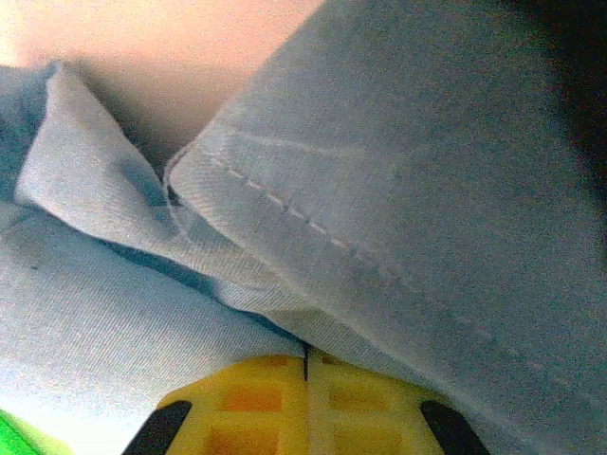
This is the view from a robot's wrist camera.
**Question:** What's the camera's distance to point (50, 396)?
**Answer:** about 8.7 centimetres

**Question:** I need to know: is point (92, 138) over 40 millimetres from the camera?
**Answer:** yes

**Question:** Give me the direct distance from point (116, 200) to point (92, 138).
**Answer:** about 1.7 centimetres

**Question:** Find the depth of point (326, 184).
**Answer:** about 7.1 centimetres

